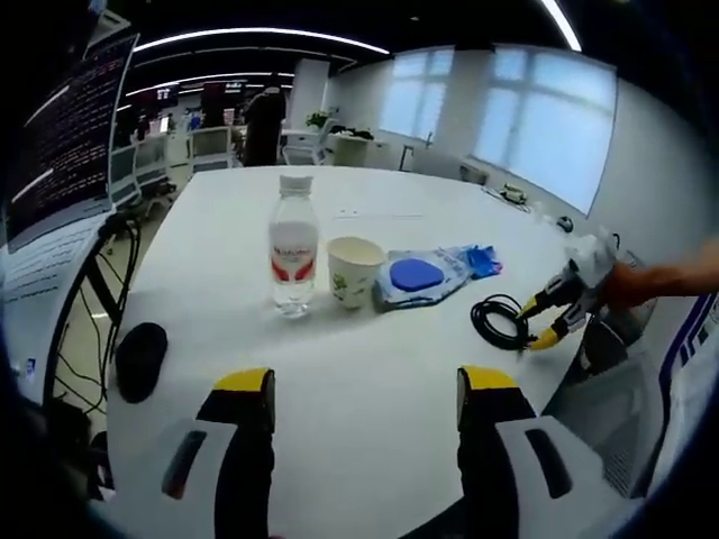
Need to know the nearer one: the surface at <362, 64> or the surface at <566, 322>.
The surface at <566, 322>.
Range to the surface at <569, 237>, in cm? Round it.
Roughly 111 centimeters.
Need to know the nearer one: the surface at <498, 246> or the surface at <445, 171>.
The surface at <498, 246>.
Looking at this photo, what's the depth of the surface at <444, 193>, in cm? Round it.
Roughly 102 centimeters.
Measure the surface at <569, 237> to the surface at <566, 322>, straight line. Report lengths in cm. Round it.
Roughly 137 centimeters.
What's the z-distance of the surface at <357, 147> from the camera, in cm? Round it.
Roughly 310 centimeters.
